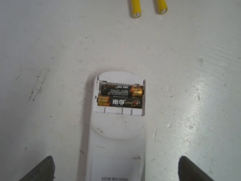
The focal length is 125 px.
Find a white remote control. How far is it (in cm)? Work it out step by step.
Position in the image: (117, 138)
Opposite edges: (88, 130), (145, 134)
Size in pixels = √((145 − 88)² + (134 − 130)²) = 57 px
True size ≈ 5.4 cm
Depth = focal length × true size / size in pixels = 125 × 5.4 / 57 = 11.8 cm
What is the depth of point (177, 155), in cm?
13.2
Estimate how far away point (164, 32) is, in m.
0.157
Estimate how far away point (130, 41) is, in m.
0.155
